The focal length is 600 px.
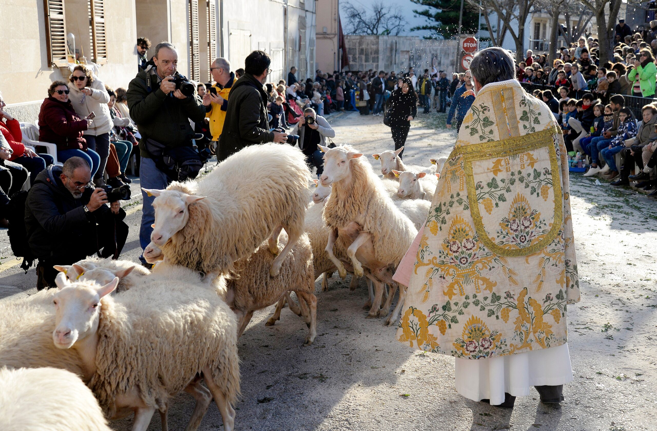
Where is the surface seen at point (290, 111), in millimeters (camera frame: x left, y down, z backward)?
(1174, -3211, -18578)

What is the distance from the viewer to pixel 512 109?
3.37 metres

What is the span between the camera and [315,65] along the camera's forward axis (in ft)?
121

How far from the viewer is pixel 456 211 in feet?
11.3

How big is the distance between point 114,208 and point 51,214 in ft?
1.44

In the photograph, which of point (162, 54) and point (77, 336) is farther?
point (162, 54)

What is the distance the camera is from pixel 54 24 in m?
10.1

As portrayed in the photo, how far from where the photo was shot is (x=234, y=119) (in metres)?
5.27

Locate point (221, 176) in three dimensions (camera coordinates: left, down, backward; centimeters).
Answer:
(76, -28, -429)

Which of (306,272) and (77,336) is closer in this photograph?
(77,336)

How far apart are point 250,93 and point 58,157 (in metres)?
3.94

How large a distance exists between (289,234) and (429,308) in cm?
140

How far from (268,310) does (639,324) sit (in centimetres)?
312

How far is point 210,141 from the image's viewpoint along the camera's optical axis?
795 centimetres

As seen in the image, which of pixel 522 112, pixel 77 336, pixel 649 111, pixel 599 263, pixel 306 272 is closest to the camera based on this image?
pixel 77 336

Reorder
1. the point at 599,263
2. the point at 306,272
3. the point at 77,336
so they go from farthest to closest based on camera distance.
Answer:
the point at 599,263
the point at 306,272
the point at 77,336

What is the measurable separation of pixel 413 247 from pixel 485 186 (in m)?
0.58

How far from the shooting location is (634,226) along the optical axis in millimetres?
8180

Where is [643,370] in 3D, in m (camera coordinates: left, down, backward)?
(-2.15, 1.06, -4.11)

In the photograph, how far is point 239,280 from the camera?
443 centimetres

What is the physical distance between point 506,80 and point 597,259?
4084mm

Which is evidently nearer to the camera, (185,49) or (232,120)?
(232,120)

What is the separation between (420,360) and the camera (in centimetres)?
439
